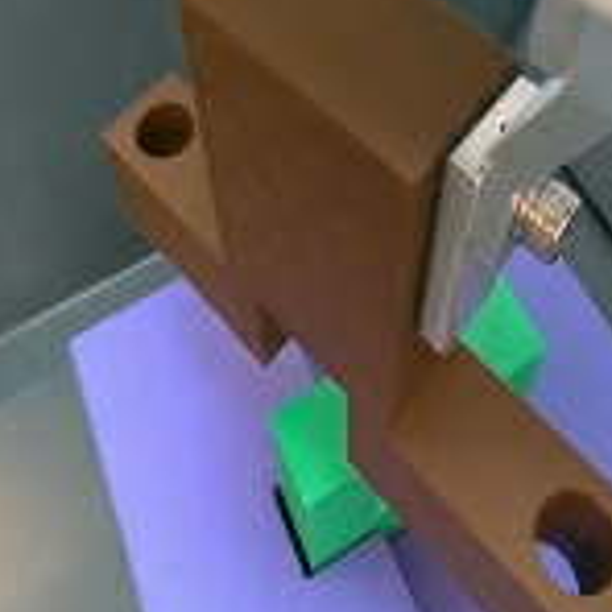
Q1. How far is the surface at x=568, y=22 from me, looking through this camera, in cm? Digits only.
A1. 9.6

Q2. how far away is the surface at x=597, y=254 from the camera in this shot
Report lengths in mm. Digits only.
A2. 386

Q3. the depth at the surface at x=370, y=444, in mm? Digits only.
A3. 177

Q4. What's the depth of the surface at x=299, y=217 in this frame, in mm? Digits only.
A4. 139

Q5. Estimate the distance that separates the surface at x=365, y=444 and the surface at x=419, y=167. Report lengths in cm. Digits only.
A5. 8.7

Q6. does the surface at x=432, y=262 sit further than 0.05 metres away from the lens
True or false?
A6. true

